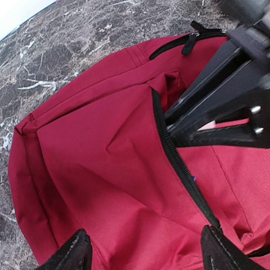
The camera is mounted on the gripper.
Input: Quick one: gripper-relative move to the black zip at pixel (184, 171), all three components in centimetres?
Output: The gripper-frame move from the fingertips to the black zip at pixel (184, 171) is 3.0 cm to the right, 0.0 cm up and 6.2 cm forward.
